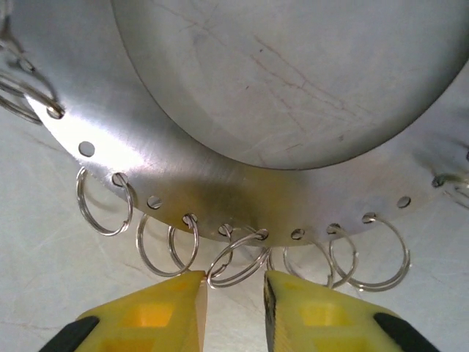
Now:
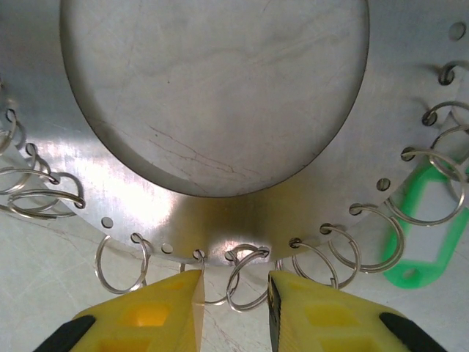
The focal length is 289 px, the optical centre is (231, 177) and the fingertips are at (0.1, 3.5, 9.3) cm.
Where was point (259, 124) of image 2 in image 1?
[389, 51]
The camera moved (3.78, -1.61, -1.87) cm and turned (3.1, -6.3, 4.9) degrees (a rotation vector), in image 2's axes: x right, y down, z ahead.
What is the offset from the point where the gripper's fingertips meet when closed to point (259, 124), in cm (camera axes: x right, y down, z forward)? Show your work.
In image 1: (389, 51)
Lens distortion: small
Corrected for the turn = (389, 51) rotated by (-3.1, 6.3, -4.9) degrees = (417, 47)
Disparity in x = 417 - 259 = 158 px
Pixels from centre = 417 - 231 = 186 px
Depth = (focal length · move right - pixels from centre · move ahead) / disparity = (289 · 3.78 - 186 · (-1.87)) / 158 = (1092.42 - (-347.82)) / 158 = 1440.24 / 158 = 9.1 cm
Right of the camera = (x - centre x) · depth / focal length = (259 - 231) · 9.1 / 289 = 0.9 cm
Down from the camera = (y - centre y) · depth / focal length = (124 - 177) · 9.1 / 289 = -1.7 cm
From the fingertips = (right, down, depth) - fingertips = (0.9, -1.7, 9.1) - (0.1, 3.5, 9.3) = (0.8, -5.2, -0.2) cm
If I closed now, would that point be between the fingertips? no
